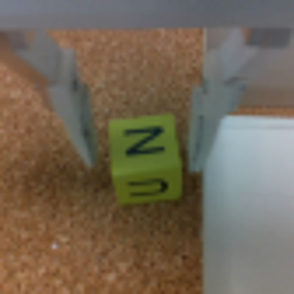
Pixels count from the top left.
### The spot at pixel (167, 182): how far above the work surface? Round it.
2cm

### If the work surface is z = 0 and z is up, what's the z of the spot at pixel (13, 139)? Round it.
0cm

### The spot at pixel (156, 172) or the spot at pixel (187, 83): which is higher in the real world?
The spot at pixel (156, 172)

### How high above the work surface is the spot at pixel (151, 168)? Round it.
4cm

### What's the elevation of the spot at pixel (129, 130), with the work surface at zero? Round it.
4cm

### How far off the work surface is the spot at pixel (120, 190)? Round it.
2cm

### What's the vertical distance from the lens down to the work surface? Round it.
19cm

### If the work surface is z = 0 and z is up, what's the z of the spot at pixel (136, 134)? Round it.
4cm

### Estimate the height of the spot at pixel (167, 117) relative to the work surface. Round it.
4cm

